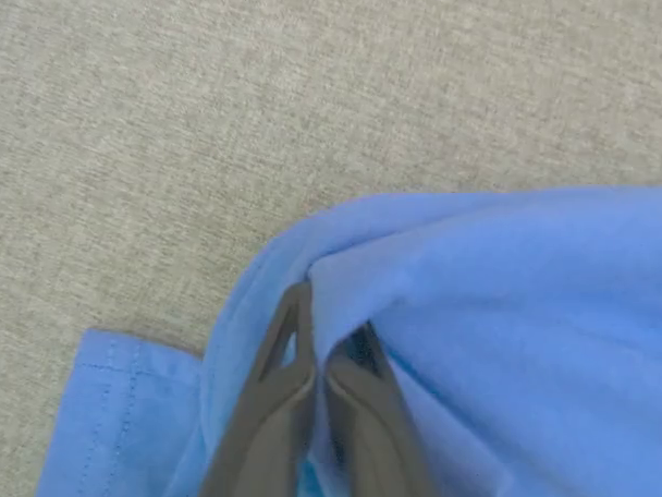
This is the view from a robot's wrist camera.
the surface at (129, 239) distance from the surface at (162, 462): 7.0cm
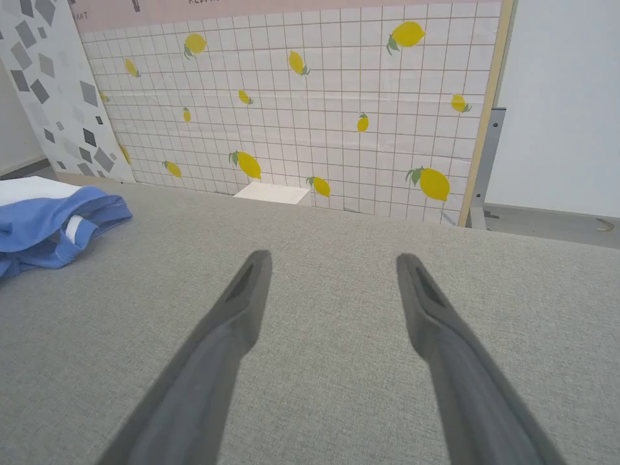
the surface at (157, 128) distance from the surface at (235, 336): 125.1cm
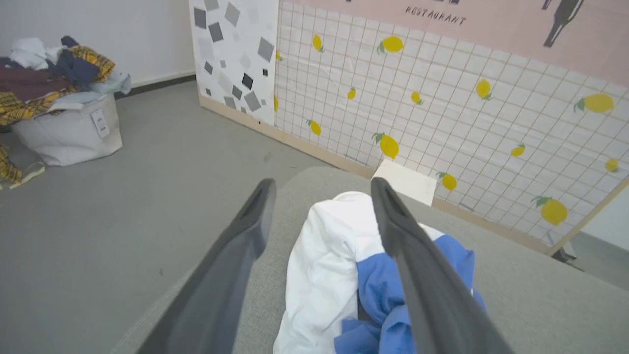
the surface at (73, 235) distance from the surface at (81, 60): 63.6cm
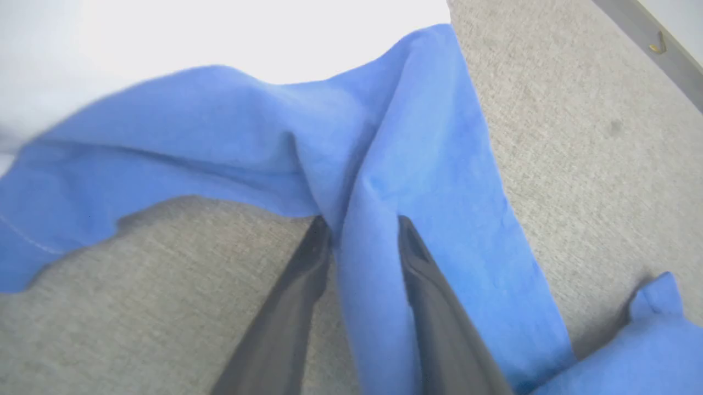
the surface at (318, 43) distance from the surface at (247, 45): 2.8cm
